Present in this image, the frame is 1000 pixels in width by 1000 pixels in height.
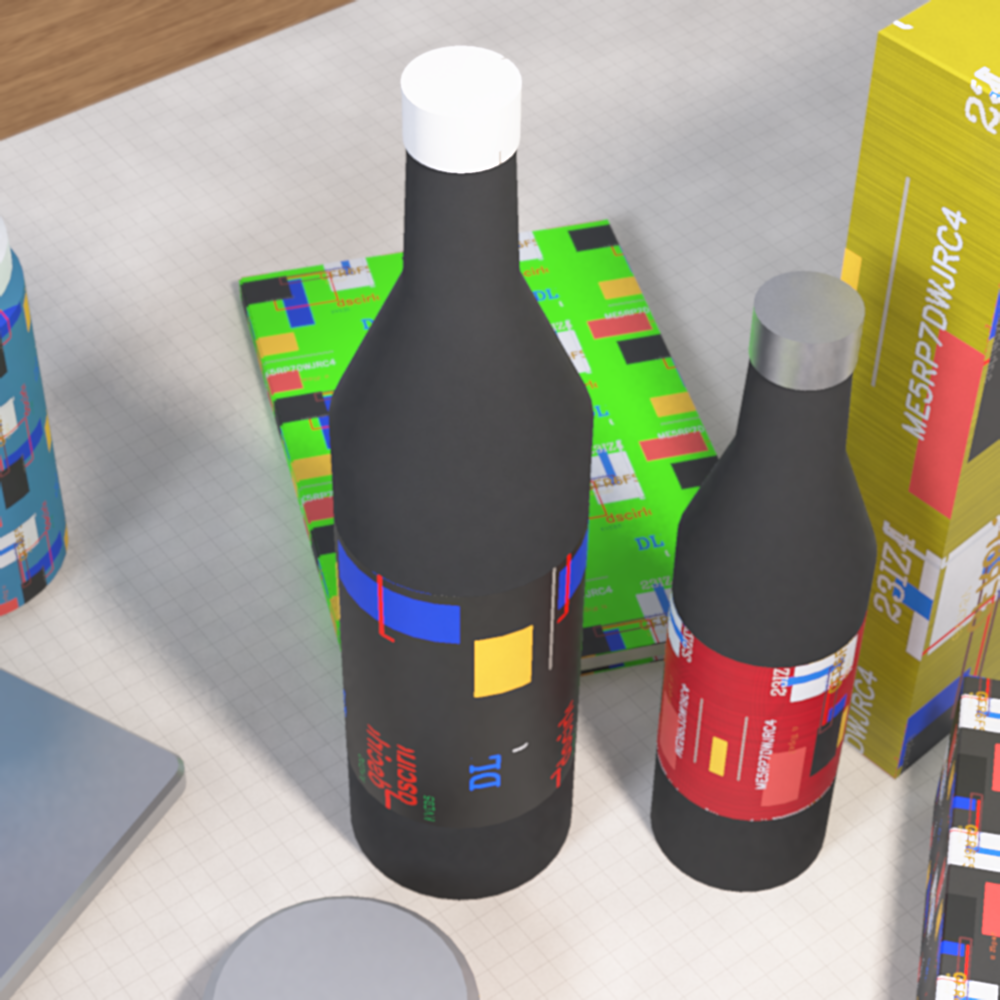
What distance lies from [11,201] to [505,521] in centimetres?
45.7

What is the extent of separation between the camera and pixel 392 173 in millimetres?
1054

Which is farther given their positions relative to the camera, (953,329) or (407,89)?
(953,329)

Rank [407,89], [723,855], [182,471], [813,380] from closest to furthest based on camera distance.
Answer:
[407,89] → [813,380] → [723,855] → [182,471]

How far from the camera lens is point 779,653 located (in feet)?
2.298

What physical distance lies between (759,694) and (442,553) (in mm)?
115

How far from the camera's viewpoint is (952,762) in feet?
2.483

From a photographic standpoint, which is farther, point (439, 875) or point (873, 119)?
point (439, 875)

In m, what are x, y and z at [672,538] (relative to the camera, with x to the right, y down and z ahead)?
(0.064, 0.014, 0.886)

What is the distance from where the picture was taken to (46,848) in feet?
2.567

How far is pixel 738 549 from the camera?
2.244 feet

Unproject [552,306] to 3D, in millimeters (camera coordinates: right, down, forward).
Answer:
(22, -80, 977)

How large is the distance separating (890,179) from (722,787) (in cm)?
20.2

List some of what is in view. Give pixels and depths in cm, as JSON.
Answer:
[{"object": "bottle", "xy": [768, 607], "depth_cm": 68.8}]

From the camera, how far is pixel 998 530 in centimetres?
76.1

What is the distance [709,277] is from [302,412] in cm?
19.3

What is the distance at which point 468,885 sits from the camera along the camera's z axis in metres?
0.778

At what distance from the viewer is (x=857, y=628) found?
713 mm
